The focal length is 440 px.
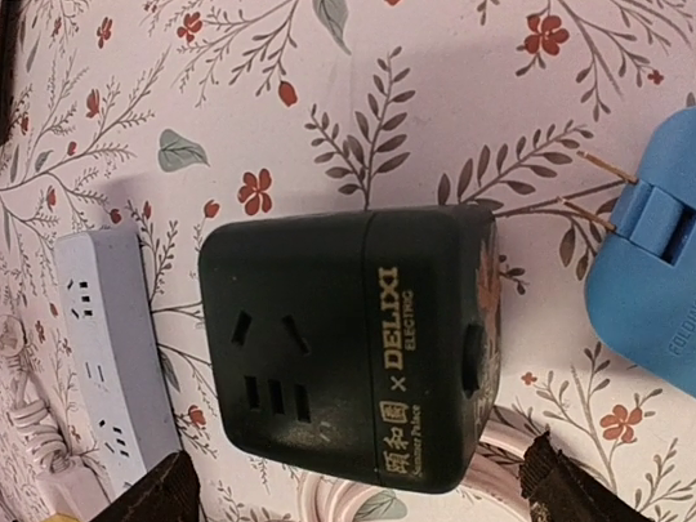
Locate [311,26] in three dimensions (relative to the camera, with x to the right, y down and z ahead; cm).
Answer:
(-1.3, -7.9, 13.4)

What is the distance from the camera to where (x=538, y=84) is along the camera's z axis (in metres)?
0.106

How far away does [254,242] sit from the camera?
86mm

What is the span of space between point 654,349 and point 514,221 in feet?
0.168

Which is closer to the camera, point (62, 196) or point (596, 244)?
point (596, 244)

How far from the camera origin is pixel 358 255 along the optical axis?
7.4cm

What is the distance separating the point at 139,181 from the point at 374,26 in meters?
0.125

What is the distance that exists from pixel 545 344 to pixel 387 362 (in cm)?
6.5

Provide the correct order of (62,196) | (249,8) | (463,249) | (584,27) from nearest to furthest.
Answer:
(463,249) → (584,27) → (249,8) → (62,196)

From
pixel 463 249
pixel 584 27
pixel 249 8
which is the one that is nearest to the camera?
pixel 463 249

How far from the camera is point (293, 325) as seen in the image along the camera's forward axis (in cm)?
8.2

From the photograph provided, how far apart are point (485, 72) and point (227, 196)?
0.330ft

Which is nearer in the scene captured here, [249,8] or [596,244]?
[596,244]

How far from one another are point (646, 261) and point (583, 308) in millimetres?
26

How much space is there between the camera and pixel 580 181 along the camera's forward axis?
4.12 inches

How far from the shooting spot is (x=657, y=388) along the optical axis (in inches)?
3.96

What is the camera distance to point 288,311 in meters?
0.082

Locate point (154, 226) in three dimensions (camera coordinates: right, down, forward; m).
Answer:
(-0.086, -0.015, 0.182)

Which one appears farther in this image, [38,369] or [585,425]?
[38,369]

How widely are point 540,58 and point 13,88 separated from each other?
0.354 meters

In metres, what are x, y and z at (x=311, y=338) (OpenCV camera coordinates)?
(-0.007, 0.014, 0.080)

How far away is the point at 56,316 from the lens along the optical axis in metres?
0.247

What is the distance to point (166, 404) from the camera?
0.629 ft
